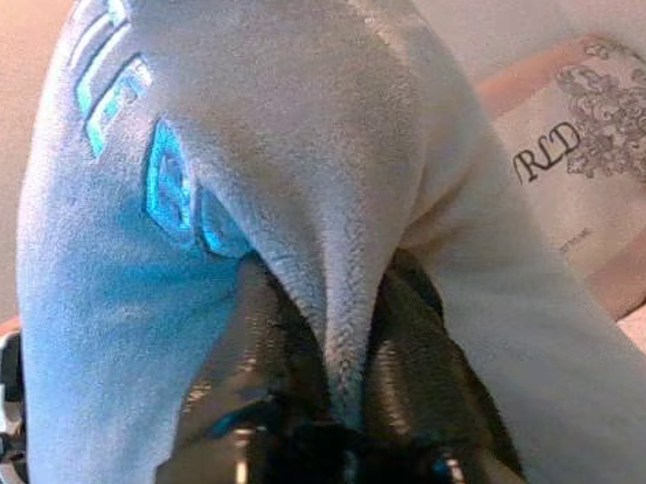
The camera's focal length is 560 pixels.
1. blue cushion visible?
Yes
